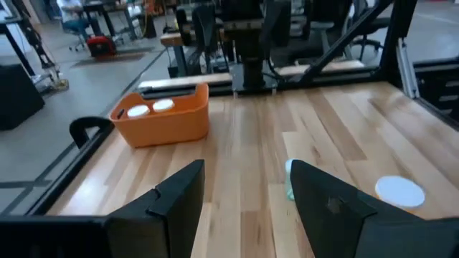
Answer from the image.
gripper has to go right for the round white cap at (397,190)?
Yes
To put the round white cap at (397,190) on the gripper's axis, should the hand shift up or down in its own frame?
Down
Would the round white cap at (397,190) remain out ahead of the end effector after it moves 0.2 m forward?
No
